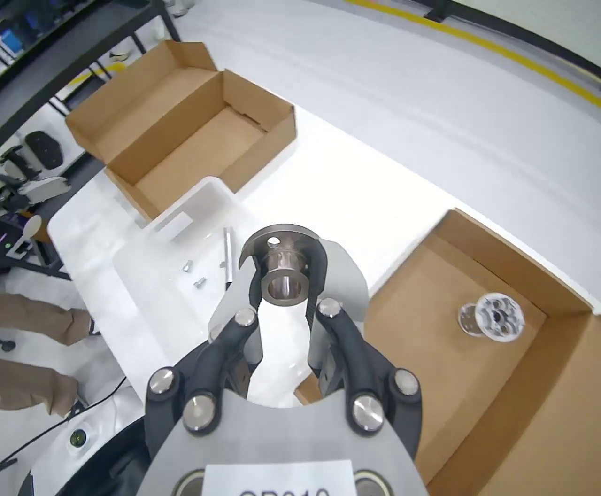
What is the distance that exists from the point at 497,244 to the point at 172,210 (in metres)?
0.47

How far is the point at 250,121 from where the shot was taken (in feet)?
1.58

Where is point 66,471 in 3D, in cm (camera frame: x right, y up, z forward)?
(-59.1, -57.4, 51.3)

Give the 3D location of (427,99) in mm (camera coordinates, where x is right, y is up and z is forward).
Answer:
(738, 827, 1177)

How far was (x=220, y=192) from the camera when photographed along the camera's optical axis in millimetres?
407

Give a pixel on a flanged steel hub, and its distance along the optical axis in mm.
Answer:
(281,252), 127 mm

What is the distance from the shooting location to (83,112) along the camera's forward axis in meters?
0.48

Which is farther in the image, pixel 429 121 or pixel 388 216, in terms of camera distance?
pixel 429 121

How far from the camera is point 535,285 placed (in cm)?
28.3

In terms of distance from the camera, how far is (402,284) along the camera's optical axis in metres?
0.35

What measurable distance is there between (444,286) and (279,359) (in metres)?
0.27

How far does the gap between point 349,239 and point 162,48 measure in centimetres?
65.6

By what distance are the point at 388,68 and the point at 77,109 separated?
1.57 metres

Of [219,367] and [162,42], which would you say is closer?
[219,367]

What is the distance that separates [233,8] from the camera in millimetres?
1912

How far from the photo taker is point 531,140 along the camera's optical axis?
98.8 cm

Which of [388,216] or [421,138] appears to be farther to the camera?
[421,138]

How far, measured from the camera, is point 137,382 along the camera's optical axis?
1.168ft
